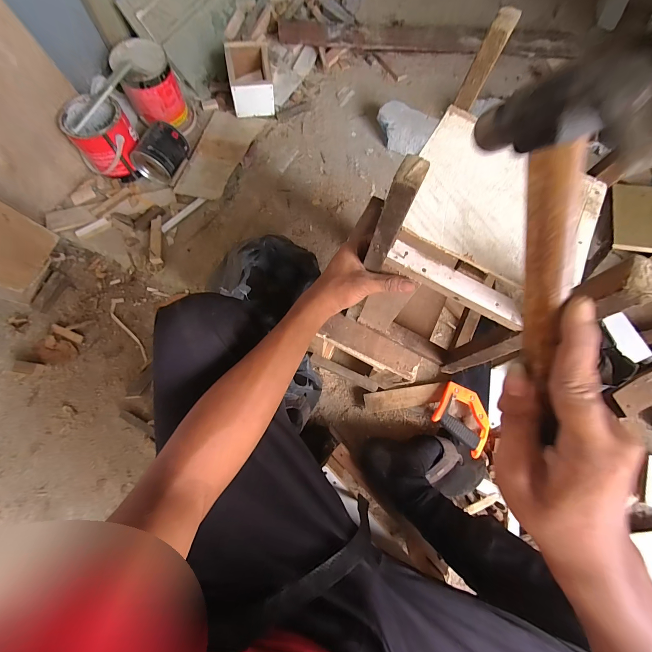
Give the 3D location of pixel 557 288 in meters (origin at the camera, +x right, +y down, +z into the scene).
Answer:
(0.121, -0.020, 0.160)

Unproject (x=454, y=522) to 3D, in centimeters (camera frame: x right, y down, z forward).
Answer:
(21.7, 33.1, 51.9)

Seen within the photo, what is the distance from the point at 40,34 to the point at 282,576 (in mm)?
1404

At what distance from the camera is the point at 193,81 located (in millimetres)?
988

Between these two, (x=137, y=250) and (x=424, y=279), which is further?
(x=137, y=250)

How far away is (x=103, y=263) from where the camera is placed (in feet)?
2.83

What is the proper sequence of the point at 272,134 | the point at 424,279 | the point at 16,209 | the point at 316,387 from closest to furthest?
the point at 424,279 < the point at 316,387 < the point at 16,209 < the point at 272,134

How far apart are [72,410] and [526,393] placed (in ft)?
3.05

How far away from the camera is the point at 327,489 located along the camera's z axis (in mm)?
385

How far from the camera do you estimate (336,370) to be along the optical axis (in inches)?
28.41

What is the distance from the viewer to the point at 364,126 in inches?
39.02

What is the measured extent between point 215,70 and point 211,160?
381 mm

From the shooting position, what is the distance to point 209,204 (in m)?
0.89

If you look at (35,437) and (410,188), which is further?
(35,437)

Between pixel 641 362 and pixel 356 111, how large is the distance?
1.06 m

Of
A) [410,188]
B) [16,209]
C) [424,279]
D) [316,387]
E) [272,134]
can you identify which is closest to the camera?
[410,188]

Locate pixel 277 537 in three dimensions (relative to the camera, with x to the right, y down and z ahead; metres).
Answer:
(-0.054, 0.235, 0.342)

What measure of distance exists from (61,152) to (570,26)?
182.5 centimetres

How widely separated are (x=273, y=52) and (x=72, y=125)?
2.279ft

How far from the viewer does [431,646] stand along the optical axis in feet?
1.15

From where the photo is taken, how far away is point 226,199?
2.936 feet

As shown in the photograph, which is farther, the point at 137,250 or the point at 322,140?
the point at 322,140

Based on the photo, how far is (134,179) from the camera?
905 mm
